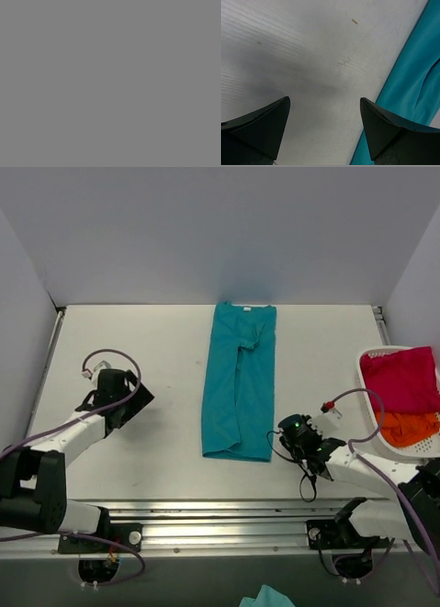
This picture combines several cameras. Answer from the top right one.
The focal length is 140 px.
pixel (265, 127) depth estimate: 3.7 inches
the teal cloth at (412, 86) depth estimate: 9.4 inches
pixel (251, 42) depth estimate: 5.3 inches
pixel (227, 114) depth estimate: 5.6 inches
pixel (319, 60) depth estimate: 6.8 inches
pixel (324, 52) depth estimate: 6.8 inches
